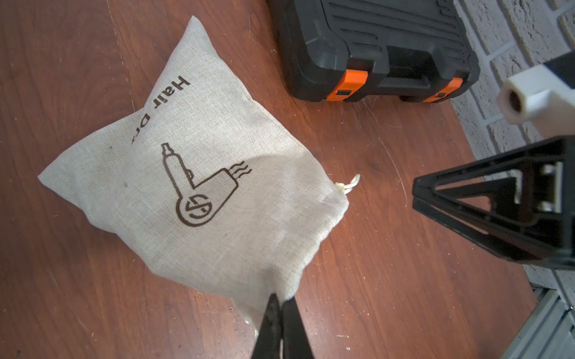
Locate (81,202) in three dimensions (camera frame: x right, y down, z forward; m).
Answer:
(-0.177, 0.015, 0.176)

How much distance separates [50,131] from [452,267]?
556mm

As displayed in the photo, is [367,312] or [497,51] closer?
[367,312]

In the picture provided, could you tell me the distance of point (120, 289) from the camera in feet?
0.59

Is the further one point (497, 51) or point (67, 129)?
point (497, 51)

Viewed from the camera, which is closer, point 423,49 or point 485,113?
point 423,49

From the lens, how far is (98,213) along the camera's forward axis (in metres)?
0.17

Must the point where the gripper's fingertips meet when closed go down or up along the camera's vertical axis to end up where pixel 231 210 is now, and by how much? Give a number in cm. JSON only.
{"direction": "up", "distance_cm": 3.4}

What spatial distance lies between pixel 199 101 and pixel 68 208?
0.15 m

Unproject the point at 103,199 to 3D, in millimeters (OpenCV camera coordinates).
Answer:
(-154, 12, 172)

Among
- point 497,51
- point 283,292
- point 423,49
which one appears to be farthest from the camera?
point 497,51

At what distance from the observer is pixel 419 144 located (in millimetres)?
379

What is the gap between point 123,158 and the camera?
0.601 feet

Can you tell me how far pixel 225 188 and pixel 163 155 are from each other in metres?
0.06

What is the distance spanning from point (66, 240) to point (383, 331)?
36.2 centimetres

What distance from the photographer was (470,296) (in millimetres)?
342

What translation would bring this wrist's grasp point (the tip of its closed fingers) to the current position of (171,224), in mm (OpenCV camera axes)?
(-76, -24, 42)

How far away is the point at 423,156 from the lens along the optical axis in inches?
14.77

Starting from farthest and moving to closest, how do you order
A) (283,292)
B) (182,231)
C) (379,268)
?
(379,268) > (182,231) > (283,292)

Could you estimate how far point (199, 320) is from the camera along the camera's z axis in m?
0.20

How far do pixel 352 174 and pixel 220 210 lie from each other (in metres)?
0.22

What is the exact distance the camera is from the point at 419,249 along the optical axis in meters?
0.32

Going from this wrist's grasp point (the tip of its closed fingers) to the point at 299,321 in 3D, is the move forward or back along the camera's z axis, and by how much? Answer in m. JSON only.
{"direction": "back", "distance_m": 0.021}

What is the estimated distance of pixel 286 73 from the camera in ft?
0.90

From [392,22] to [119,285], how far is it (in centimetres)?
44.8

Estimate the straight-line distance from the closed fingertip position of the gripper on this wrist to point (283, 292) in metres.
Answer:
0.01

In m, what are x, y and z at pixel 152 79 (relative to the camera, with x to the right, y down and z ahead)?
(-0.150, -0.112, 0.230)
